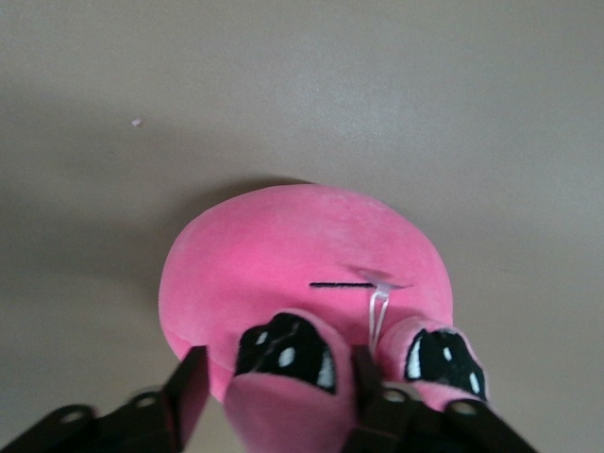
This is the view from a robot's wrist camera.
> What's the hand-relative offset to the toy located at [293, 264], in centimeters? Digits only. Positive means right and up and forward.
0.6, 4.1, 1.3
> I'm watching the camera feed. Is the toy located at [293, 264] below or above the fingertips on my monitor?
above
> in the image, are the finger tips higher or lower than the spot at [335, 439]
higher
